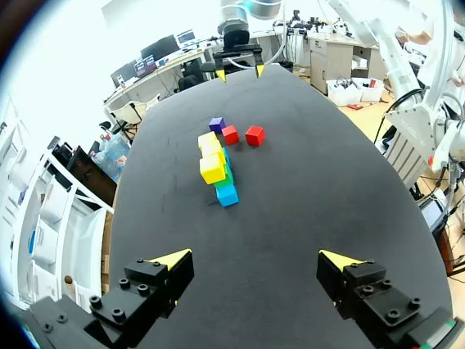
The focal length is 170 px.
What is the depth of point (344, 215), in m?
0.262
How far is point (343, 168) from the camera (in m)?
0.311
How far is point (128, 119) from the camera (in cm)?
152.0
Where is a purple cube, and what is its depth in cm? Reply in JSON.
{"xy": [216, 124], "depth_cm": 40.6}
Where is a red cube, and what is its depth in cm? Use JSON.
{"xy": [255, 136], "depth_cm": 35.8}
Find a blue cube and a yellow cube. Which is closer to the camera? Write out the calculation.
Blue cube: at (227, 194), depth ≈ 28.6 cm
Yellow cube: at (210, 167), depth ≈ 24.4 cm
Comparison: 24.4 < 28.6
Answer: yellow cube
